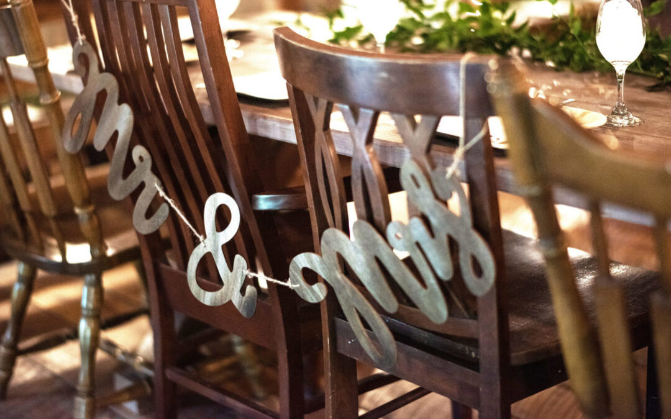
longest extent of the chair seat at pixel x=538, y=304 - 0.54 m
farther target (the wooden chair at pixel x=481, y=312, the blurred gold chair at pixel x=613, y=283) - The wooden chair
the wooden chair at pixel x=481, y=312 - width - 0.38 m
